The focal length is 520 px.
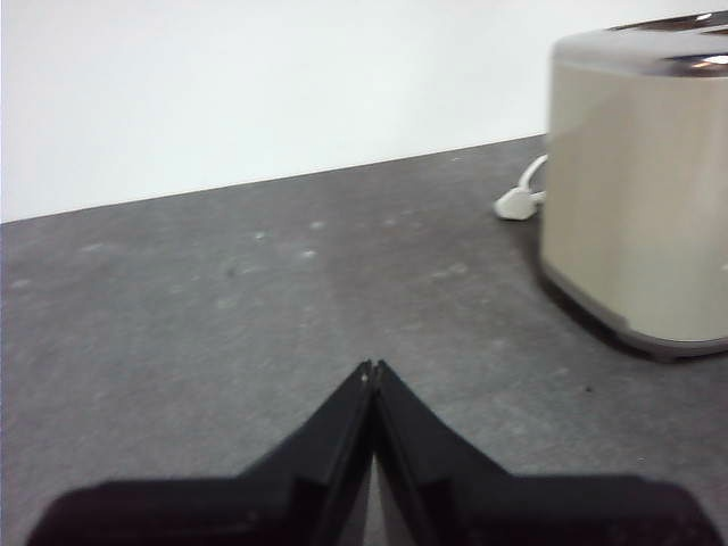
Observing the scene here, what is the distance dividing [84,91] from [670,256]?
2.121 feet

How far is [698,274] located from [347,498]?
0.869 feet

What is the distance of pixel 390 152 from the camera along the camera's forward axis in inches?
29.65

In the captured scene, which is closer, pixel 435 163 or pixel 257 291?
pixel 257 291

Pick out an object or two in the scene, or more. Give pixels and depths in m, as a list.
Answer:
- toaster (643, 182): 0.276 m

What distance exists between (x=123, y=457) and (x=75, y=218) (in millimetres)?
465

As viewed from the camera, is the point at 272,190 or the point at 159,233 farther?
the point at 272,190

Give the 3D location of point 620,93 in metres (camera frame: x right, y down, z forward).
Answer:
(0.129, -0.094, 0.271)

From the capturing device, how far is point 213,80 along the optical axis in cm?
65.3

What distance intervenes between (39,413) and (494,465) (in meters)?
0.351

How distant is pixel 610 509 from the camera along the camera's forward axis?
0.053 m

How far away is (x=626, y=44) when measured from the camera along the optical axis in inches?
10.73

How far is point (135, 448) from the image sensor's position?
0.301 m

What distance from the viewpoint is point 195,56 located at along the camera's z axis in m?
0.636

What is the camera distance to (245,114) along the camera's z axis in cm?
68.0

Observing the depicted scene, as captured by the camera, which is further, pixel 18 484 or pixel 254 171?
pixel 254 171

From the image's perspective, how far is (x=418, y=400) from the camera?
0.339 ft

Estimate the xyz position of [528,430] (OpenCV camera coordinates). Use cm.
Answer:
(8.6, 8.6, 28.5)
